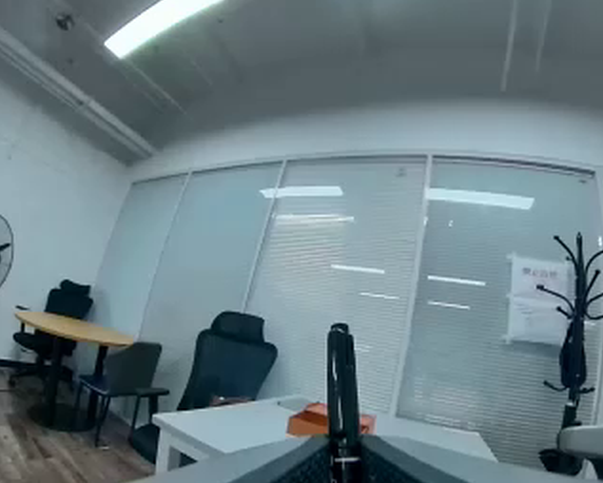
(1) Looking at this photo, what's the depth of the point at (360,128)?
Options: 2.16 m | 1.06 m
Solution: 2.16 m
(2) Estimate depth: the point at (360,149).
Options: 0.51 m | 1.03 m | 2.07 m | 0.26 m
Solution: 2.07 m
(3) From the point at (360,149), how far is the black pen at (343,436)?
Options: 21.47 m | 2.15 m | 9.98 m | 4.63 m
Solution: 2.15 m
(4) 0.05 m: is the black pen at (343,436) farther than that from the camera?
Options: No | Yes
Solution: Yes
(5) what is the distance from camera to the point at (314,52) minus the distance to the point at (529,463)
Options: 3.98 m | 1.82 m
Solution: 1.82 m
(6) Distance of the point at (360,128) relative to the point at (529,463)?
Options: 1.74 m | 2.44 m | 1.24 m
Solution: 2.44 m
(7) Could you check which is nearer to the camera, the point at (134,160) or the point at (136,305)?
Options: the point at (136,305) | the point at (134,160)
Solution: the point at (136,305)
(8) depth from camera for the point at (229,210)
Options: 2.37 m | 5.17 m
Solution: 2.37 m
